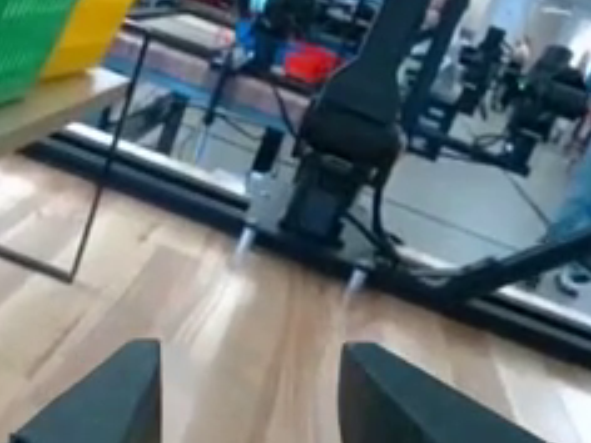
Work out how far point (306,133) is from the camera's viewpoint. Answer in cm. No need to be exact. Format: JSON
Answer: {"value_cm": 76}
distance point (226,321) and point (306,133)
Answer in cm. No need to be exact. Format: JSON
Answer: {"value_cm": 24}
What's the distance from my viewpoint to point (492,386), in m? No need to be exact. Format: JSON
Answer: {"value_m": 0.65}
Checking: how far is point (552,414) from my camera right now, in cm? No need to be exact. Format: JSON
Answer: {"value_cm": 64}
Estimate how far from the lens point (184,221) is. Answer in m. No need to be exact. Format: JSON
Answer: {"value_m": 0.75}
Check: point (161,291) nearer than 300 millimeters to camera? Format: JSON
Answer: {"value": false}
